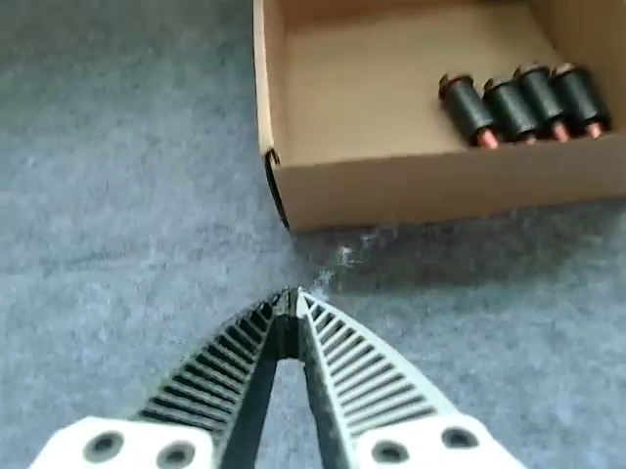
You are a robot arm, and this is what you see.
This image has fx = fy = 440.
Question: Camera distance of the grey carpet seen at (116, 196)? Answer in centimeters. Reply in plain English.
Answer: Relative to the camera, the grey carpet seen at (116, 196) sits at a depth of 25.3 cm.

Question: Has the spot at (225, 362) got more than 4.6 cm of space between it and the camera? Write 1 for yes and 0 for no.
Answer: 1

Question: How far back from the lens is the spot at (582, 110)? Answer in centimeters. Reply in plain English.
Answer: The depth at the spot at (582, 110) is 23.0 cm.

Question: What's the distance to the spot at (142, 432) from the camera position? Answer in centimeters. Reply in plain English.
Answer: Relative to the camera, the spot at (142, 432) sits at a depth of 7.4 cm.

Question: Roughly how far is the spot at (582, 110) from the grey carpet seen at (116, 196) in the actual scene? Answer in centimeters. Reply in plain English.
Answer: Going straight from the spot at (582, 110) to the grey carpet seen at (116, 196) covers 25.7 cm.

